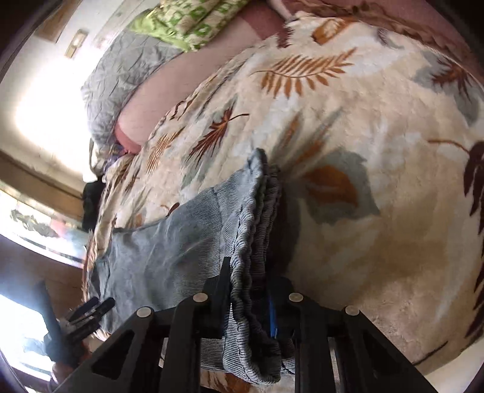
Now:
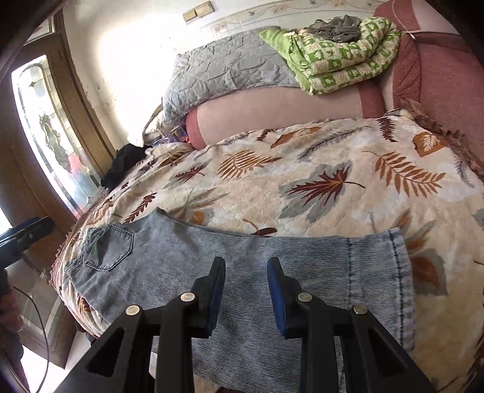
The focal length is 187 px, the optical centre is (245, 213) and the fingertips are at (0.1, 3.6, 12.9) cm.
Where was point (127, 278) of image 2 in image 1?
[112, 295]
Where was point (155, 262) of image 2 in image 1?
[121, 274]
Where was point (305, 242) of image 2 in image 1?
[184, 207]
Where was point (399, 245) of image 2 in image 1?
[253, 170]
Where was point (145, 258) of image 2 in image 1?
[116, 274]
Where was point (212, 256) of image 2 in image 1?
[144, 251]
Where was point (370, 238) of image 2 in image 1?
[234, 176]
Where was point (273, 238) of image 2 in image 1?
[171, 214]
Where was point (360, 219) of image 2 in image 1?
[241, 153]
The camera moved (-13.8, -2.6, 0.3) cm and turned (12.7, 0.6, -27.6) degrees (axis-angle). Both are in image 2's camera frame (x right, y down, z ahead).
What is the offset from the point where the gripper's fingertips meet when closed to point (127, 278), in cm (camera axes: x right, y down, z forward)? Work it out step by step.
In image 1: (112, 295)
Lens distortion: too large to triangulate
Depth ≈ 23.8 cm
Right of the camera ≈ -18.6 cm
Down from the camera ≈ 10.2 cm
From the fingertips = (right, down, depth) - fingertips = (-18.6, 10.2, 23.8) - (0.1, 3.6, 12.9) = (-18.7, 6.6, 10.9) cm
Between the fingers? no
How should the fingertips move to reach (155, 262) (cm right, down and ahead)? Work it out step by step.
In image 1: (121, 274)
Lens distortion: too large to triangulate
Depth ≈ 25.5 cm
Right of the camera ≈ -13.8 cm
Down from the camera ≈ 7.6 cm
From the fingertips = (right, down, depth) - fingertips = (-13.8, 7.6, 25.5) - (0.1, 3.6, 12.9) = (-13.9, 4.0, 12.6) cm
Between the fingers? no
